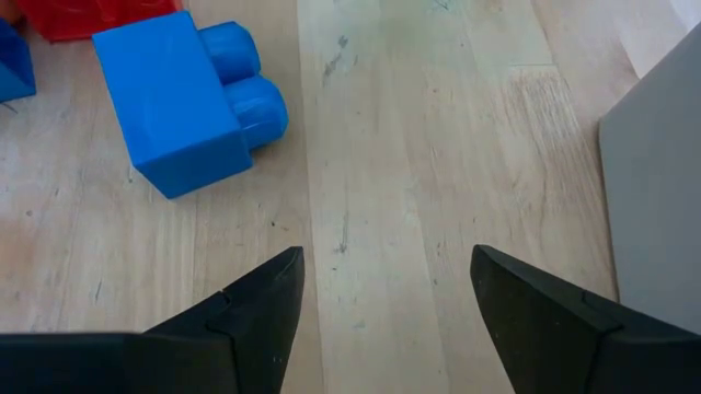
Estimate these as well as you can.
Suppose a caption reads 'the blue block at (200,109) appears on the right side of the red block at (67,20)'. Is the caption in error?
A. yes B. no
B
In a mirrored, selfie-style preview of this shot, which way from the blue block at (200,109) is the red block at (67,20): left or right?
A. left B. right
B
